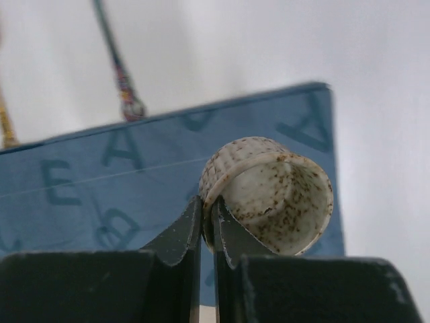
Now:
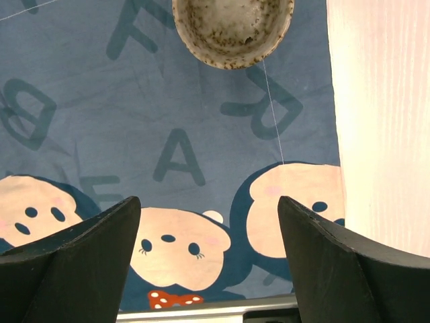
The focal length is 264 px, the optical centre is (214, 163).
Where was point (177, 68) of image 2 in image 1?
hidden
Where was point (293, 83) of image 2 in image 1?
hidden
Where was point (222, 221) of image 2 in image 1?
hidden
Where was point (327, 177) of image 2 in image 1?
hidden
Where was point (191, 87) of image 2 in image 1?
hidden
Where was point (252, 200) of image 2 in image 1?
hidden
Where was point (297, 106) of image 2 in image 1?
hidden
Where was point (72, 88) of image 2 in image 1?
[154, 217]
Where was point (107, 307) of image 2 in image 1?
on the gripper
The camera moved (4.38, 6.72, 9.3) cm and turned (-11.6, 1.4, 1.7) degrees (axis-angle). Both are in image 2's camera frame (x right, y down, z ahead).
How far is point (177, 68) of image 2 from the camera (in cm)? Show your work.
Same point in image 1: hidden, so can't triangulate
Depth by eye ~ 20.9 cm
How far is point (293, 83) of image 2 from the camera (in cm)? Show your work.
Same point in image 1: hidden, so can't triangulate
Depth by eye ~ 20.6 cm
